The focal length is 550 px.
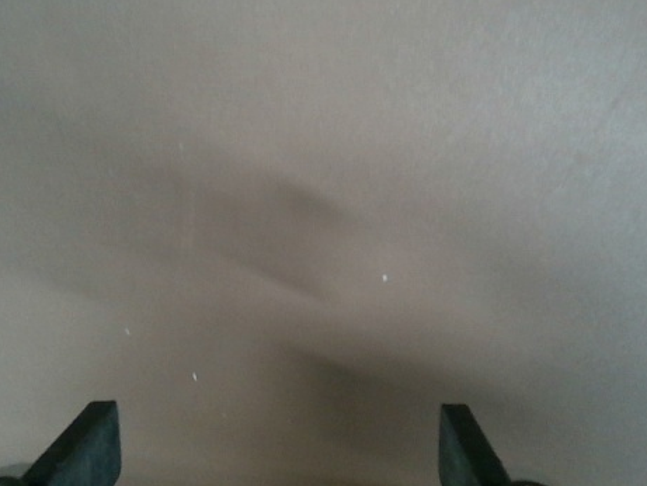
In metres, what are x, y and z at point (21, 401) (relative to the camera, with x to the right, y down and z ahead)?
(-0.138, 0.072, 0.247)

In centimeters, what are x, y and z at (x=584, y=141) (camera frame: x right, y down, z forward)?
(9.8, -3.8, 20.5)

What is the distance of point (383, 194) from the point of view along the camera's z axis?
212 mm

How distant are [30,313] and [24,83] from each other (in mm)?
97

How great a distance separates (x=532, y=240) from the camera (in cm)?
22.0

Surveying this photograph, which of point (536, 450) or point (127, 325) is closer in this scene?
point (127, 325)

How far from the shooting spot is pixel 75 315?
0.231 meters

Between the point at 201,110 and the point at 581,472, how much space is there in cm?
24.2

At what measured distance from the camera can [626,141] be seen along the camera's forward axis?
205 mm

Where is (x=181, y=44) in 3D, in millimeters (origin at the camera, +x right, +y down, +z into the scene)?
(-50, -71, 190)

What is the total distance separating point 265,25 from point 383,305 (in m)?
0.120

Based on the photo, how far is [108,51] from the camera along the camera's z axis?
0.191 m

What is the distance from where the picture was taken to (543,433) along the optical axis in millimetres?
256

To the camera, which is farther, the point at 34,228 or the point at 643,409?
the point at 643,409

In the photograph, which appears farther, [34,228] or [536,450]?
[536,450]

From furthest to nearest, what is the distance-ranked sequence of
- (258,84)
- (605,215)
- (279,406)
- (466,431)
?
(279,406)
(605,215)
(258,84)
(466,431)

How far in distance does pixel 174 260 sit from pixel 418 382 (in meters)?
0.119

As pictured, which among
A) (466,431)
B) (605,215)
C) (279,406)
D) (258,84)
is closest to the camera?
(466,431)

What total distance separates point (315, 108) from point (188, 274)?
3.35 inches

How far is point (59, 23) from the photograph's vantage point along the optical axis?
0.187m

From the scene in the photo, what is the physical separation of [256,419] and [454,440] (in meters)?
0.137

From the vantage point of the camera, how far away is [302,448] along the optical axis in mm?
259

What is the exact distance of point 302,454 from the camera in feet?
0.853
